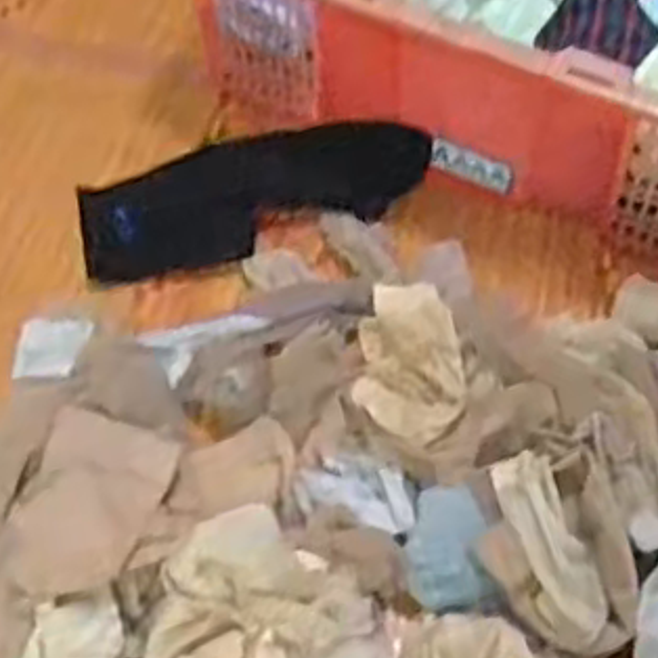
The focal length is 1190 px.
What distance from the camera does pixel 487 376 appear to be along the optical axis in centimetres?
71.5

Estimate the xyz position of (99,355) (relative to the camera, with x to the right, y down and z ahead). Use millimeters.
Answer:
(-135, 15, 710)

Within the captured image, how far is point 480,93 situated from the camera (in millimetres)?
754

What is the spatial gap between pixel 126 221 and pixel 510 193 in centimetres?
26.3

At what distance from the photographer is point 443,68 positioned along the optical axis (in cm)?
75.0

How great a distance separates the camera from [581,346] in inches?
28.74

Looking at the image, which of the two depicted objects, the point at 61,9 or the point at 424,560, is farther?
the point at 61,9

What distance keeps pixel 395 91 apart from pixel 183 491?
0.303 m

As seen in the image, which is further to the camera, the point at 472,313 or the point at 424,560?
the point at 472,313

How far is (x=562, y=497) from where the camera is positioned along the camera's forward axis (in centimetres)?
64.6

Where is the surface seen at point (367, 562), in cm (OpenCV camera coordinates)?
(2.1, 12.4, 63.8)

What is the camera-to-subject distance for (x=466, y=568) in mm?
645

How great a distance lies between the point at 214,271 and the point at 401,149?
0.517 feet

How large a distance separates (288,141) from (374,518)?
0.916 feet

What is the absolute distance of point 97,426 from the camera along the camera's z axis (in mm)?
663

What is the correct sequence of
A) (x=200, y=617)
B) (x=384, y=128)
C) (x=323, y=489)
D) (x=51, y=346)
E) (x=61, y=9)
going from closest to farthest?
1. (x=200, y=617)
2. (x=323, y=489)
3. (x=51, y=346)
4. (x=384, y=128)
5. (x=61, y=9)

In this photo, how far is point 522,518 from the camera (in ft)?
2.082

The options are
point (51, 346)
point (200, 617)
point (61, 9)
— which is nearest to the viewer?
point (200, 617)

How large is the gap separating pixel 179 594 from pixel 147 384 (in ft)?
0.455

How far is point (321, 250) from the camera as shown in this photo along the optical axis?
0.792 metres

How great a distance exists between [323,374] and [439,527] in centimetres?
11.8

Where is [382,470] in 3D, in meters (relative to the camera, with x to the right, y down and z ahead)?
(0.031, 0.080, 0.679)
